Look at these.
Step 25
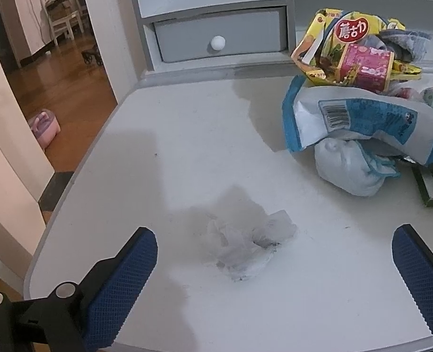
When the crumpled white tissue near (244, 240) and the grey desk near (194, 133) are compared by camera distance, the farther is the grey desk.
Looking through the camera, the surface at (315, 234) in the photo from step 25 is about 0.209 metres away.
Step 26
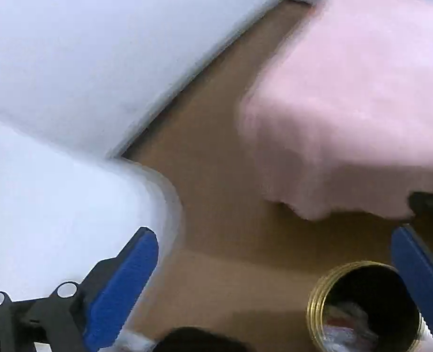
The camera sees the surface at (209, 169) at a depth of 1.050 metres.
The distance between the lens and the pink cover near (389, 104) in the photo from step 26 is 0.592 metres.
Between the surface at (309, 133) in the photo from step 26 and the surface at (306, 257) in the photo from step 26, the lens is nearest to the surface at (309, 133) in the photo from step 26.
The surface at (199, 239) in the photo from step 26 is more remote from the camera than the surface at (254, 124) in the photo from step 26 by 0.225 metres.
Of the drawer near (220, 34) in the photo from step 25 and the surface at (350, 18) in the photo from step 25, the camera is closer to the surface at (350, 18) in the photo from step 25.
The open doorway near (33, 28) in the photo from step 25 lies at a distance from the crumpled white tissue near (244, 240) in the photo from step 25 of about 4.547 metres.
